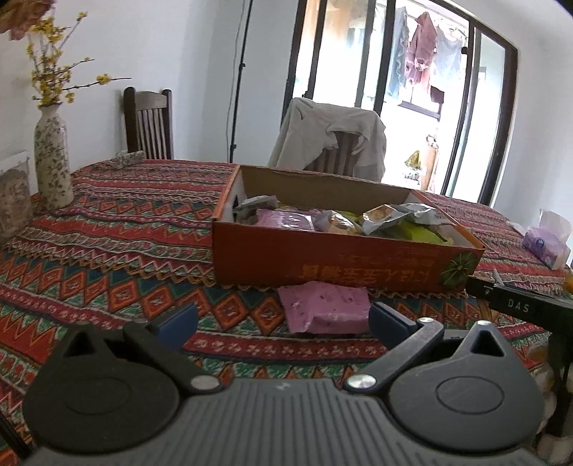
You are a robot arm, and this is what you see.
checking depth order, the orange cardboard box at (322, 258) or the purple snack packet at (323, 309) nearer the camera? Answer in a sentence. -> Of the two, the orange cardboard box at (322, 258) and the purple snack packet at (323, 309), the one nearest the camera is the purple snack packet.
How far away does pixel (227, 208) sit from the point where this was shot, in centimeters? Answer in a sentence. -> From the viewpoint of this photo, pixel (227, 208) is 29.5cm away.
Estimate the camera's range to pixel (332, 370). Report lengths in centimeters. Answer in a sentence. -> From the viewpoint of this photo, pixel (332, 370) is 19.4cm away.
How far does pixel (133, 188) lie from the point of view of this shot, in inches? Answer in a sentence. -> In camera coordinates, pixel (133, 188) has a depth of 19.1in.
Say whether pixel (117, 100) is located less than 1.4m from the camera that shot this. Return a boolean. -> True
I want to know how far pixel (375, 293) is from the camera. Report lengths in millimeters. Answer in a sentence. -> The distance between the lens and pixel (375, 293) is 290mm.
